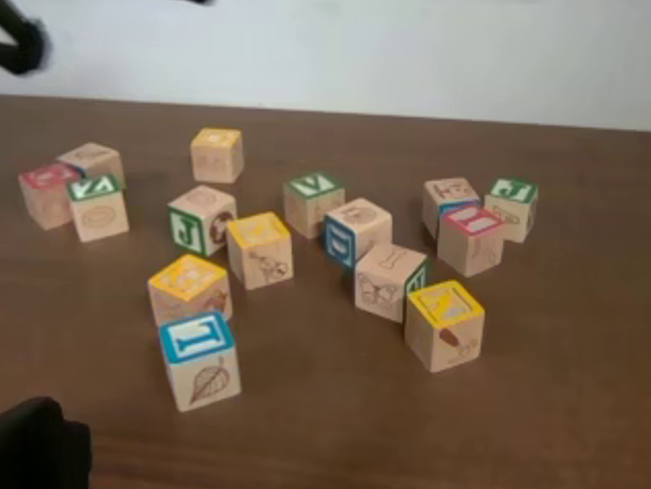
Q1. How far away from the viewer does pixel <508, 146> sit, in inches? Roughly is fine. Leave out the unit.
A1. 22

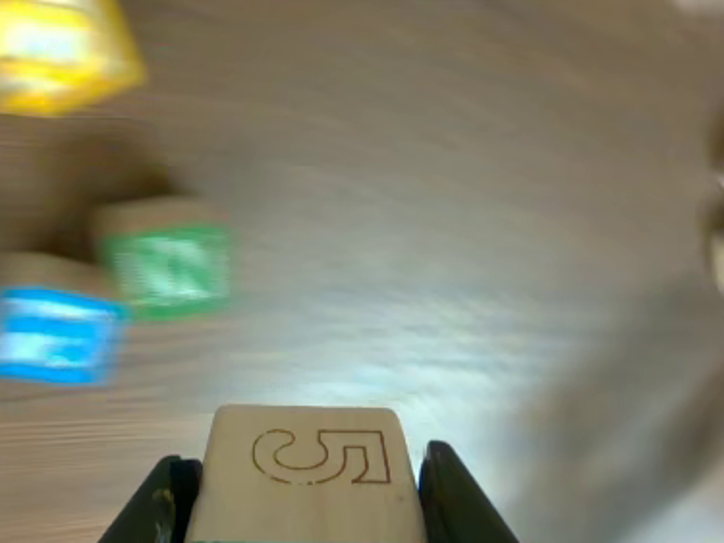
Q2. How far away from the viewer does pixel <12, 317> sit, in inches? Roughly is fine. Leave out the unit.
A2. 7

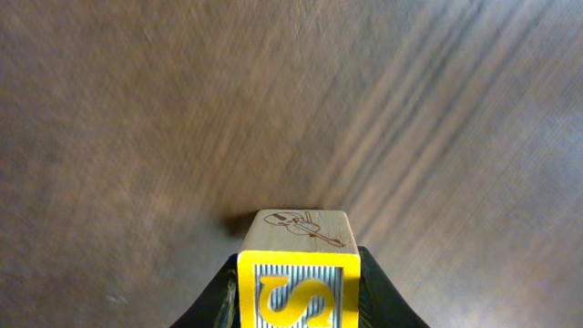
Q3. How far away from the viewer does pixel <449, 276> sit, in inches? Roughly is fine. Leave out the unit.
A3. 5

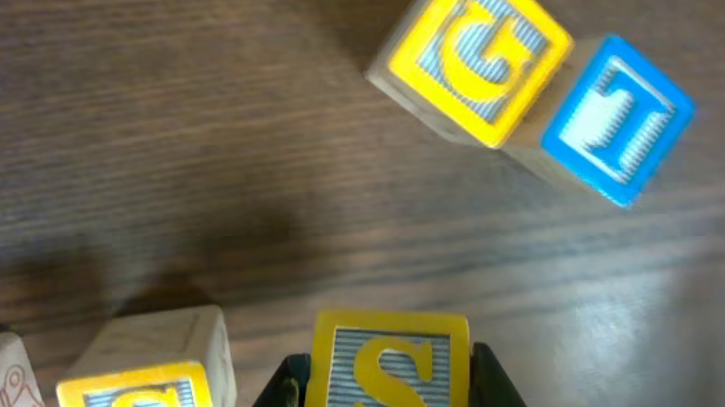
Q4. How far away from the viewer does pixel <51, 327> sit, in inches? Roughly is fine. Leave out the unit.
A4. 5

